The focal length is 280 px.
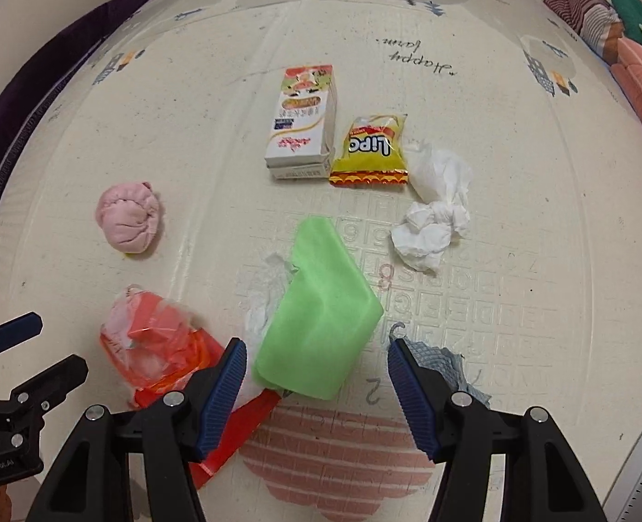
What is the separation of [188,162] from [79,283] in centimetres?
19.7

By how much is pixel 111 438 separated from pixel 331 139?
9.98 inches

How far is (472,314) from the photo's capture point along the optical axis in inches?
7.99

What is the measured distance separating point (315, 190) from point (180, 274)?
14.3 centimetres

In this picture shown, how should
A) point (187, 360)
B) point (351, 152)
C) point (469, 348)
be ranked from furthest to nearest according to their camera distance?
point (351, 152), point (469, 348), point (187, 360)

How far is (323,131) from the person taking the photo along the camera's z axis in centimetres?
21.3

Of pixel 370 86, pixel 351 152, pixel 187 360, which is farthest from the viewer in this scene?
pixel 370 86

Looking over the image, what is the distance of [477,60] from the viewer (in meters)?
0.280

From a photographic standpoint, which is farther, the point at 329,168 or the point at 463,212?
the point at 329,168

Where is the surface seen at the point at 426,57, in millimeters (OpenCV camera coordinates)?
(140, -271, 285)

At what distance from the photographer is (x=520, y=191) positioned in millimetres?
226

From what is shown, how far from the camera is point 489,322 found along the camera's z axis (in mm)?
199

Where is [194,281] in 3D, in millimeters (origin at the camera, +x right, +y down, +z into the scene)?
(-111, 17, 231)

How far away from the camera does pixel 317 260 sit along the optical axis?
0.224 m

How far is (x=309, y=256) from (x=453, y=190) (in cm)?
12.7

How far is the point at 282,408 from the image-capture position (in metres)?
0.198

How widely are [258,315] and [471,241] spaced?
0.621 ft

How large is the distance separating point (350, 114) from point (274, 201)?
0.407ft

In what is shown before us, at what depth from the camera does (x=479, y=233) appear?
0.220 meters

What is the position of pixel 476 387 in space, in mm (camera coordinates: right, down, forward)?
(126, 100, 187)

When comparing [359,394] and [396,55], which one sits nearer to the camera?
[359,394]

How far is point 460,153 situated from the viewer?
24.2 centimetres
